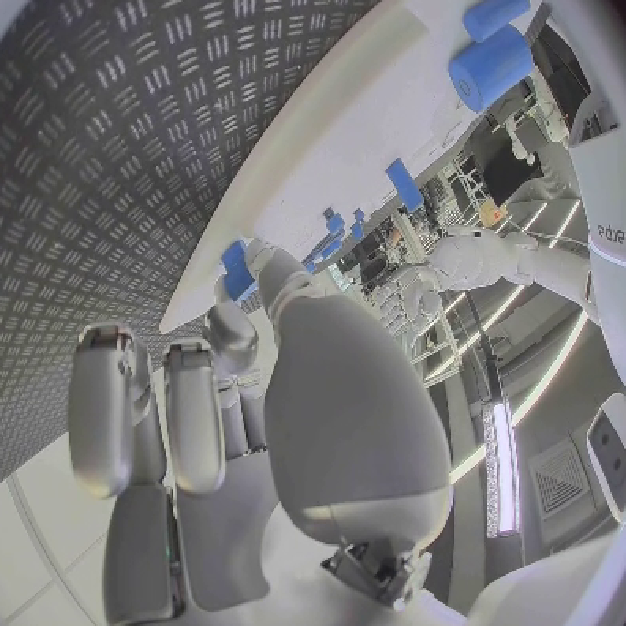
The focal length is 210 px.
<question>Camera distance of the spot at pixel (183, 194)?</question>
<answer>7.1 cm</answer>
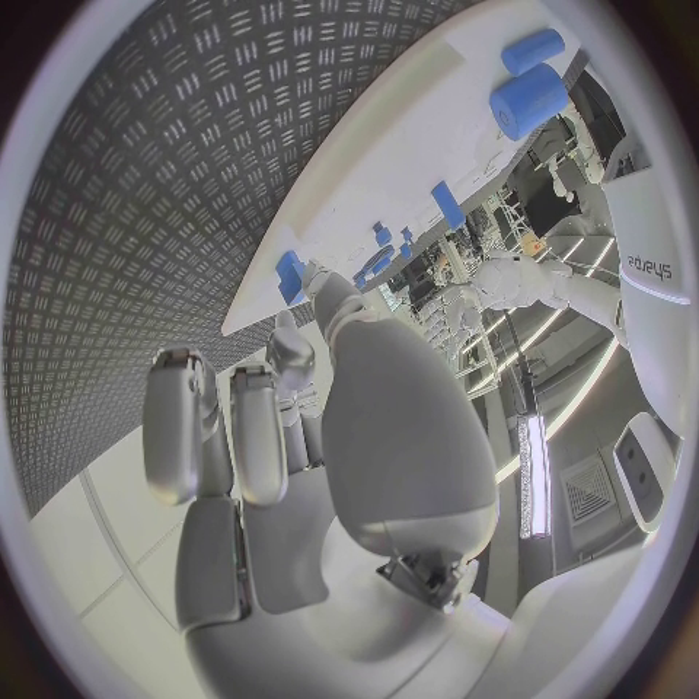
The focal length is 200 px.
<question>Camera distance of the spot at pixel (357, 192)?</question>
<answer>9.3 cm</answer>
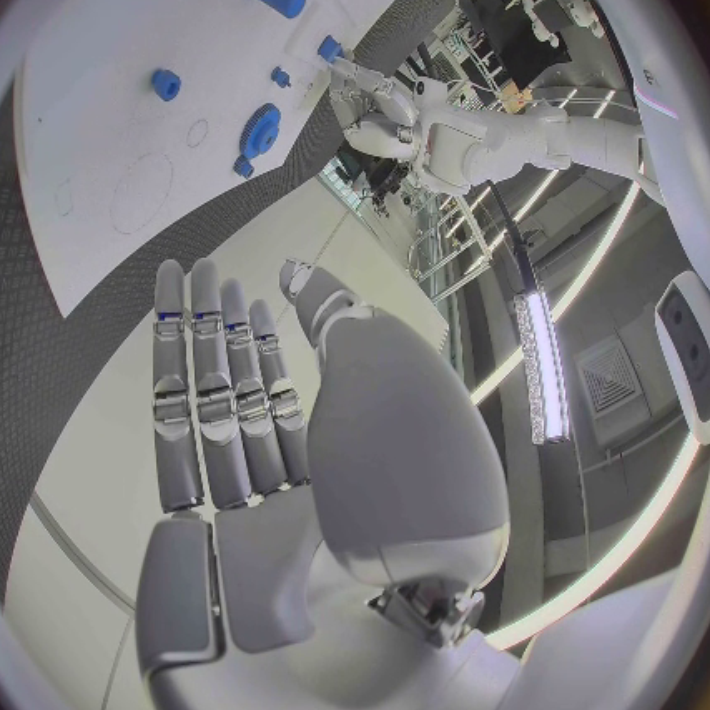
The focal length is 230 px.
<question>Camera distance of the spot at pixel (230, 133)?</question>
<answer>16.8 cm</answer>
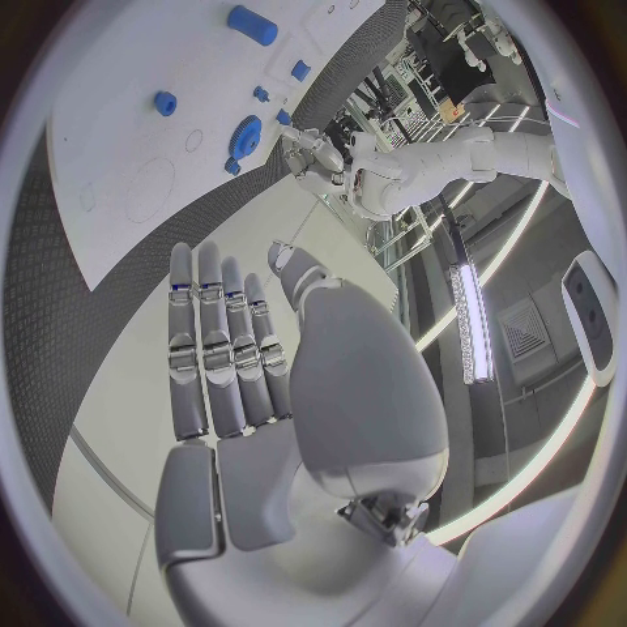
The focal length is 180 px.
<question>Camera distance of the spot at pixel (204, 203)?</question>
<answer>26.0 cm</answer>
